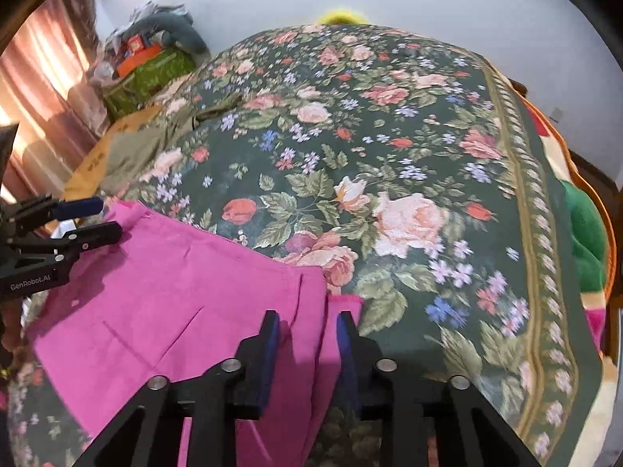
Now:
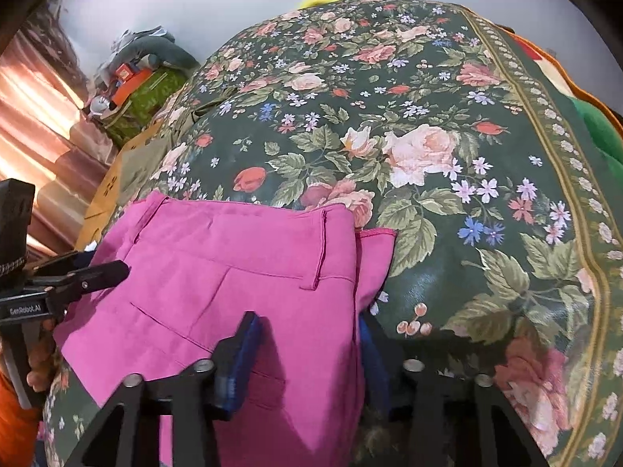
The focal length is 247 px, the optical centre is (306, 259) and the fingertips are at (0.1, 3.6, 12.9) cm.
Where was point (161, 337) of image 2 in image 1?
[132, 366]
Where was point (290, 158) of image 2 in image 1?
[282, 198]
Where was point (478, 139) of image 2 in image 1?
[465, 221]
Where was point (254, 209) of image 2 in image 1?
[236, 249]
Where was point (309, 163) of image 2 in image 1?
[300, 208]
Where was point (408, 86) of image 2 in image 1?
[411, 141]
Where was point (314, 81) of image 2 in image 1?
[321, 114]
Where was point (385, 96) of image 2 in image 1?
[386, 147]
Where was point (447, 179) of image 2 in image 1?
[427, 256]
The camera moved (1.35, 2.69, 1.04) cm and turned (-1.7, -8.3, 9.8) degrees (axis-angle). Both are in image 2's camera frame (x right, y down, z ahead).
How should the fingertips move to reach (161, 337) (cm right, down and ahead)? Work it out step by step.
In image 1: (132, 366)
Lens distortion: too large to triangulate
Depth ≈ 11.8 cm
Right of the camera ≈ -8.3 cm
Down from the camera ≈ 4.4 cm
Offset = (right, down, depth) - fingertips = (-8.3, 4.4, 11.8) - (0.1, 3.6, 12.9) = (-8.4, 0.8, -1.1) cm
If I closed now, would that point be between the fingertips? no
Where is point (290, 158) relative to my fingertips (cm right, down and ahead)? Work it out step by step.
In image 1: (282, 198)
Lens distortion: too large to triangulate
Depth ≈ 18.6 cm
Right of the camera ≈ -1.3 cm
Down from the camera ≈ -8.1 cm
Offset = (right, down, depth) - fingertips = (-1.3, -8.1, 18.6) - (0.1, 3.6, 12.9) = (-1.4, -11.7, 5.7) cm
If I closed now, would that point be between the fingertips? no
